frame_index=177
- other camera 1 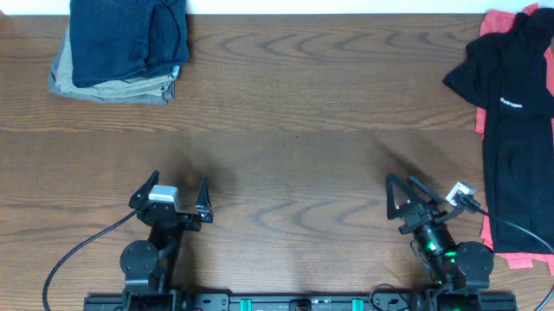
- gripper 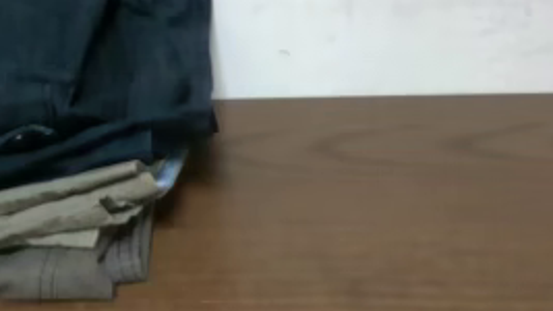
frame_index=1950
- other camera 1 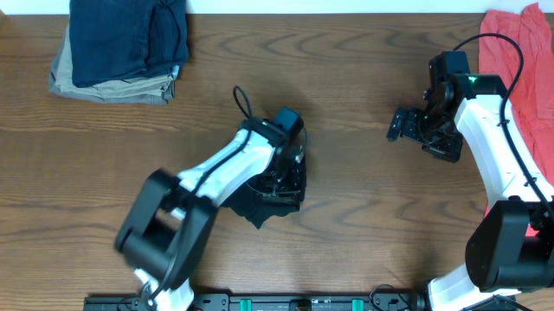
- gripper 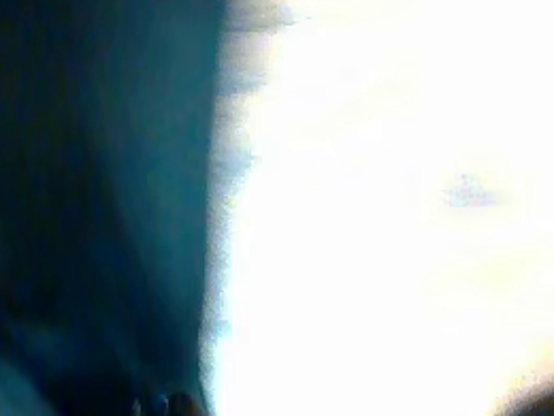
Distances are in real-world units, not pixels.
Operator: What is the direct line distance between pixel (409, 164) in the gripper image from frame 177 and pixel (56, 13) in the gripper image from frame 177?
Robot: 10.6 inches.
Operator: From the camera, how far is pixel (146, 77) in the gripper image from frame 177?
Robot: 18.8 inches.
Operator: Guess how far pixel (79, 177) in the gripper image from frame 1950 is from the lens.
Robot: 4.6 inches.
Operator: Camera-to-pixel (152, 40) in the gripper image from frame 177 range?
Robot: 19.7 inches.
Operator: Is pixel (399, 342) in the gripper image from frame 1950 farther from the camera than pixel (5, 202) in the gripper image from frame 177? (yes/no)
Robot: No.
